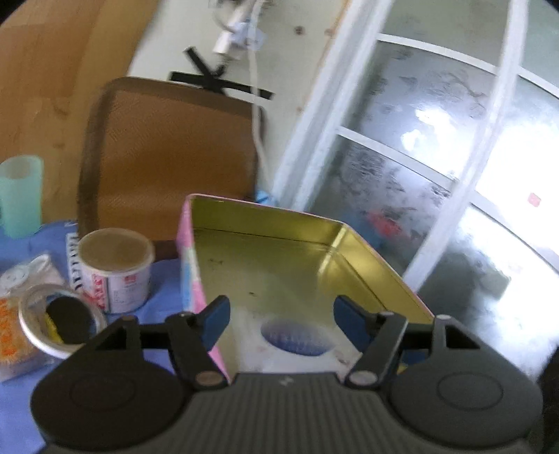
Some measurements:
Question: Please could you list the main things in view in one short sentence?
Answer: In view are black gripper fingers, an open box, a light green cup, a few small containers, a blue surface, a brown rounded backrest and glass panels.

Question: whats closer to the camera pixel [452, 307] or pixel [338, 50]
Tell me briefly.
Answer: Pretty sure it's pixel [452, 307].

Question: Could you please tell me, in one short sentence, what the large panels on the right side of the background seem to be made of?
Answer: The panels seem to be made of glass set in a pale frame.

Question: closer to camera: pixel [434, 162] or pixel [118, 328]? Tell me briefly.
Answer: Pixel [118, 328] is nearer the lens.

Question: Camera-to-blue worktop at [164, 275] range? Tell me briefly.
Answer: 0.286 metres from the camera.

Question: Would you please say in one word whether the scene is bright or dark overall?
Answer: Bright

